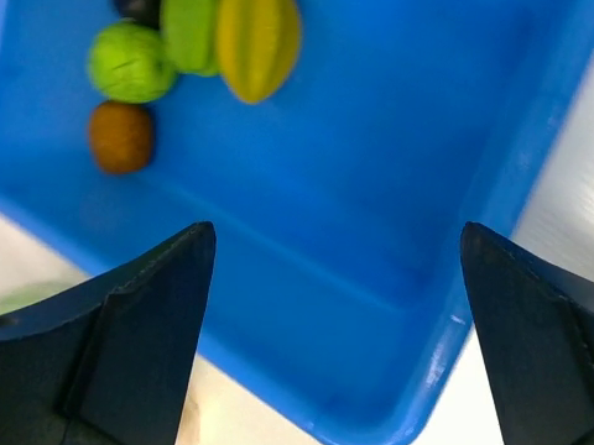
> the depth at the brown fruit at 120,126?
41.3 cm
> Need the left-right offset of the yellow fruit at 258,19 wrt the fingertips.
5.7 cm to the left
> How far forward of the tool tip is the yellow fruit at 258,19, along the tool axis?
22.8 cm
